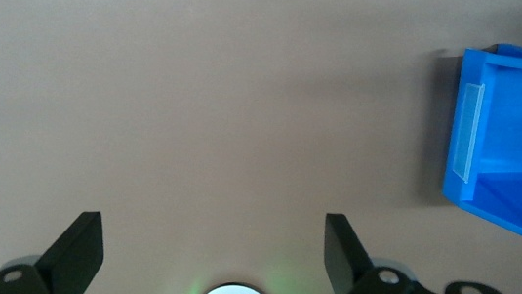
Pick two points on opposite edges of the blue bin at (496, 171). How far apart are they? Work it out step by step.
Actual size ≈ 24.9 cm
Edges: (495, 52), (495, 223)
Size in the image = 223 − 52 = 171 px
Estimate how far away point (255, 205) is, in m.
0.67
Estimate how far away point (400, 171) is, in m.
0.64
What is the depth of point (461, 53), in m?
0.58
